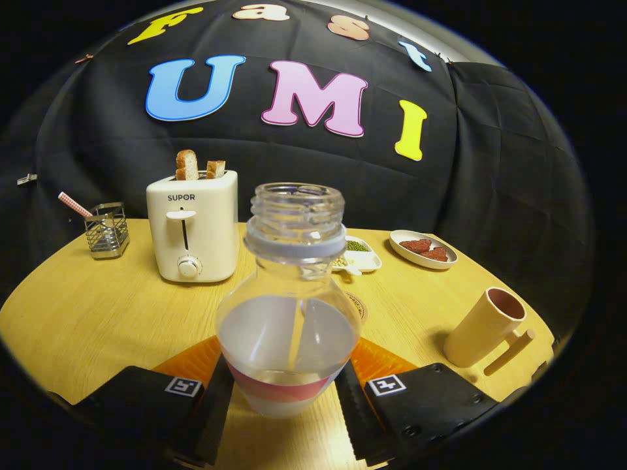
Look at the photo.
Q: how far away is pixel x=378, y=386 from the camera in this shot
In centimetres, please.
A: 6.5 cm
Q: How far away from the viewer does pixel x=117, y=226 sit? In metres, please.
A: 0.273 m
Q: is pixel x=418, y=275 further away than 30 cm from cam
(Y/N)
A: Y
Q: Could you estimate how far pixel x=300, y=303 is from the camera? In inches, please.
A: 3.0 in
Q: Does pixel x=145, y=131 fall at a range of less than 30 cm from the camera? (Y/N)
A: N
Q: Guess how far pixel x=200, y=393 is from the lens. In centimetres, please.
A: 5.5 cm
